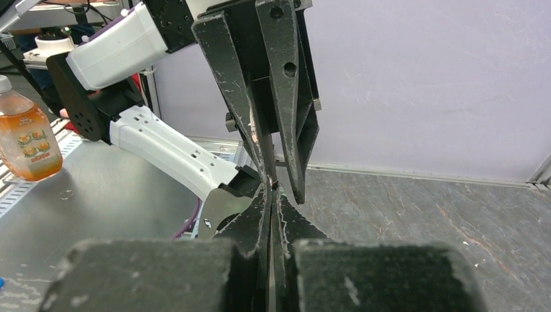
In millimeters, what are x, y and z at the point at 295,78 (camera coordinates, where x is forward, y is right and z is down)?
(173, 12, -47)

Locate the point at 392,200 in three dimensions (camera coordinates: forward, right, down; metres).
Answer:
(0.619, 0.254, 0.097)

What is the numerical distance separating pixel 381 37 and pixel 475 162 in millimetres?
442

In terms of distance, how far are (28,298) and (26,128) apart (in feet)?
0.951

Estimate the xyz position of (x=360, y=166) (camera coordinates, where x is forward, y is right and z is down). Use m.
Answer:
(0.777, 0.230, 0.028)

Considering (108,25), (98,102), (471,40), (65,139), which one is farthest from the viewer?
(65,139)

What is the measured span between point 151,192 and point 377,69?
1.778 ft

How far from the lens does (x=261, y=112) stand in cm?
19.7

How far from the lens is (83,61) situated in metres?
0.362

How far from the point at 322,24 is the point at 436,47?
0.241m

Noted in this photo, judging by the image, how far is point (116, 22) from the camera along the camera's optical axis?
320mm

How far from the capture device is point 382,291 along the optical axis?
30mm

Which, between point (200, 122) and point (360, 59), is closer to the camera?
point (360, 59)

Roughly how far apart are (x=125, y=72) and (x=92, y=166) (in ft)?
1.222

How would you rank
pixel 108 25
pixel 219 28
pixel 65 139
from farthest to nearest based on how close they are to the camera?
pixel 65 139
pixel 108 25
pixel 219 28

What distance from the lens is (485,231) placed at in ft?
1.856

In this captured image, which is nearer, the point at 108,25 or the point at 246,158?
the point at 108,25

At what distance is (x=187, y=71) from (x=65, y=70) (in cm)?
29.6

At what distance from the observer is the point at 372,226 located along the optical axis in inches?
21.84

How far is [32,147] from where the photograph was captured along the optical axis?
1.719 feet

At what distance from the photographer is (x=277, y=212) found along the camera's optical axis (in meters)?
0.101

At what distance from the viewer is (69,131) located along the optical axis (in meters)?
0.718

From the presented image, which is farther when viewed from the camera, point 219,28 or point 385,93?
point 385,93
